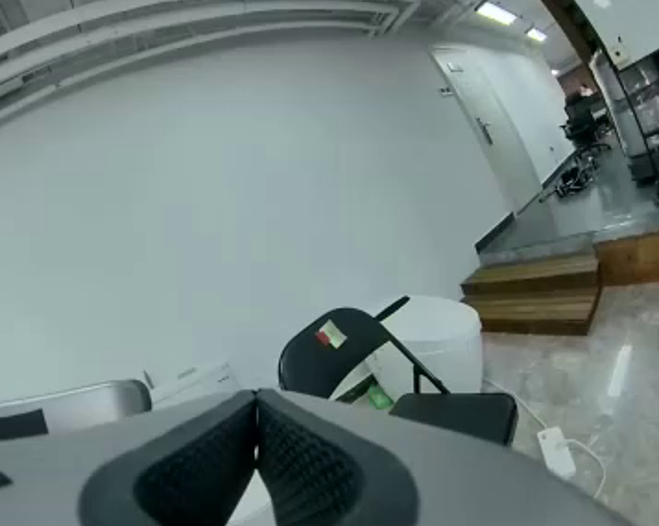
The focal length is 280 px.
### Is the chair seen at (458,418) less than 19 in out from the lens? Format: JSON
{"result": false}

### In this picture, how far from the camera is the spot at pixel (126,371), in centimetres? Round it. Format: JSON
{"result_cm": 112}

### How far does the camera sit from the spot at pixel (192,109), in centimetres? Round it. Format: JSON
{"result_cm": 146}

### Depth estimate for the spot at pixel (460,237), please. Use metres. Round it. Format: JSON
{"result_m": 2.43}

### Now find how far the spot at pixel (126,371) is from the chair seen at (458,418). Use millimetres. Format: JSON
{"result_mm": 1441}

